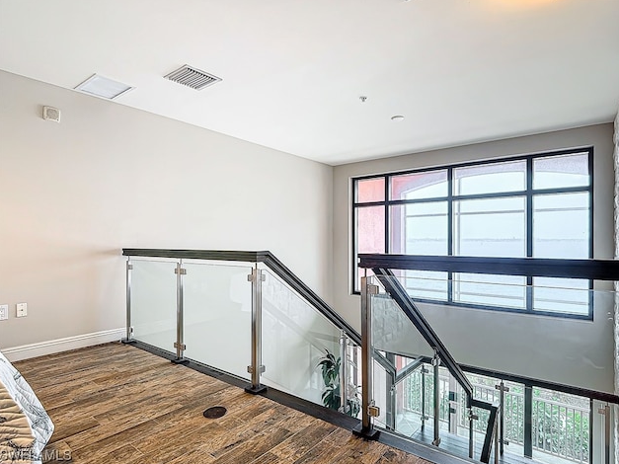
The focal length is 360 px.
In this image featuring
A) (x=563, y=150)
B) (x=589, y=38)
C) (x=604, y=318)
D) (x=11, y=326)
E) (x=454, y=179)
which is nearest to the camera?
(x=604, y=318)

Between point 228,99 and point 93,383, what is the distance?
2914mm

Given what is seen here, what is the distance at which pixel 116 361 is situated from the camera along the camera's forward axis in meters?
3.30

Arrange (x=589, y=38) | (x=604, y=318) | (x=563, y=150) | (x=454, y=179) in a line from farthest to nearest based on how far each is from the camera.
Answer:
(x=454, y=179), (x=563, y=150), (x=589, y=38), (x=604, y=318)

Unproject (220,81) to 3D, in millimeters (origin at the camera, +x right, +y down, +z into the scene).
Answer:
(-845, -1435, 3463)

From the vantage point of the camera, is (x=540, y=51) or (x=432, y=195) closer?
(x=540, y=51)

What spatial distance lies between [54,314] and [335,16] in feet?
12.0

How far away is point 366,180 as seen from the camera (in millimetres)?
6980

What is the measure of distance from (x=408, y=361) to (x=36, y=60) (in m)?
3.93

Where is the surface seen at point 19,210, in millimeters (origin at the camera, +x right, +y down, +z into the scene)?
(-2667, -196, 3355)

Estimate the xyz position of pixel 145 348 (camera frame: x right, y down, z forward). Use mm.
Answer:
(-1653, 1181, 3676)

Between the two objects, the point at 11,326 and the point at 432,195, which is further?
the point at 432,195

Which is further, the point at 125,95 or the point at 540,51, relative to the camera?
the point at 125,95

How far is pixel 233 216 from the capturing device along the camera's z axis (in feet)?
17.5

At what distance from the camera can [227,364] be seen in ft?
10.1

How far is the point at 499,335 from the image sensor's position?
104 inches

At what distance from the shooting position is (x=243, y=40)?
2767 millimetres

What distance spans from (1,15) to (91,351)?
2878mm

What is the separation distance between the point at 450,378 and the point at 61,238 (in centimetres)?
380

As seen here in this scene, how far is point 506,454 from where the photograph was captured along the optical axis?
301 cm

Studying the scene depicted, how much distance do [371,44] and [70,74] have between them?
8.92 ft

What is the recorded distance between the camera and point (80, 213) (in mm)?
3749

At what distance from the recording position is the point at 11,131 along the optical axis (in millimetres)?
3310
